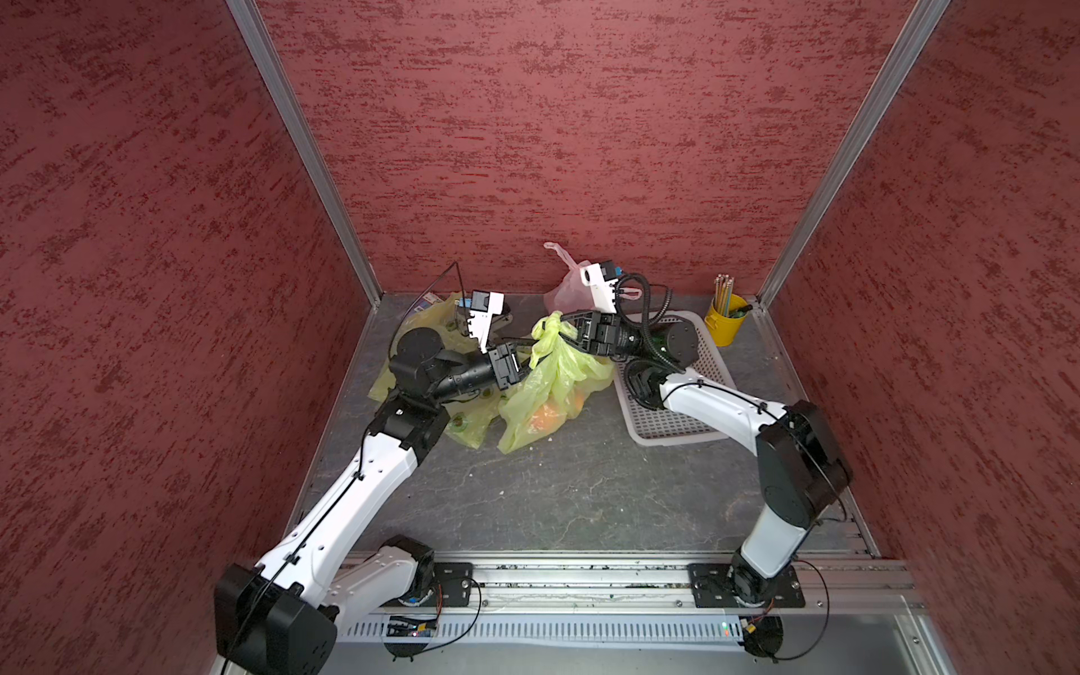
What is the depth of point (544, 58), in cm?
77.4
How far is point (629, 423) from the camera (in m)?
0.856
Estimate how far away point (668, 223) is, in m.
1.063
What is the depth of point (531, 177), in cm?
96.7
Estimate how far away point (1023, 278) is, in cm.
58.5
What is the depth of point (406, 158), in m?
0.933
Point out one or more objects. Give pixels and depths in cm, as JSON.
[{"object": "white slotted cable duct", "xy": [367, 628], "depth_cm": 71.6}, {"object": "colored pencils bundle", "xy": [724, 283], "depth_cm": 102.4}, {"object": "yellow pencil cup", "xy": [726, 331], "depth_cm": 107.1}]
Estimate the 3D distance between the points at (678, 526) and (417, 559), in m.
0.503
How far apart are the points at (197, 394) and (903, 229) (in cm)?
128.2
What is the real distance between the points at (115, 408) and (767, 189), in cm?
126.5
